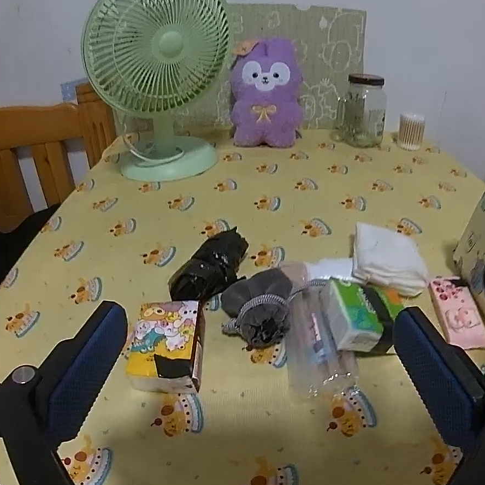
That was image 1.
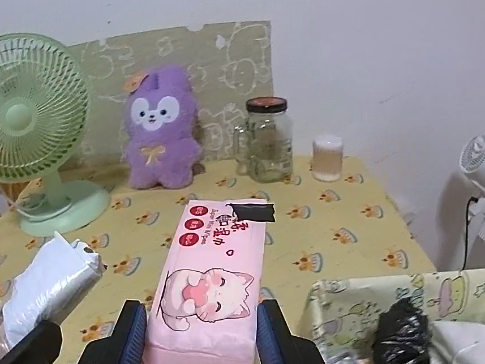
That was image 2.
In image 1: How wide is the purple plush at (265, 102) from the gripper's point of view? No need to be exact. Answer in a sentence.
I'd estimate 131 mm.
